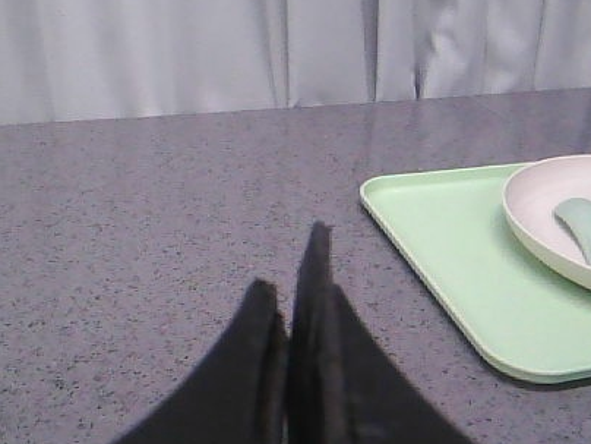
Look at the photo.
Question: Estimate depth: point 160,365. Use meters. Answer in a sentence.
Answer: The camera is separated from point 160,365 by 0.419 m.

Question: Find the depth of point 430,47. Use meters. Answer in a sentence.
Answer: In camera coordinates, point 430,47 has a depth of 0.860 m.

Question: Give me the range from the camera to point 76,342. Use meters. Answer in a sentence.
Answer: Point 76,342 sits 0.437 m from the camera.

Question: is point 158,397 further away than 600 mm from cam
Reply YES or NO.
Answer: NO.

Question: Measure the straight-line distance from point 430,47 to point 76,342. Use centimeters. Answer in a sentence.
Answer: Point 430,47 and point 76,342 sit about 58.8 cm from each other.

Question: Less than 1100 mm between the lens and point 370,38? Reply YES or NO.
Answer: YES.

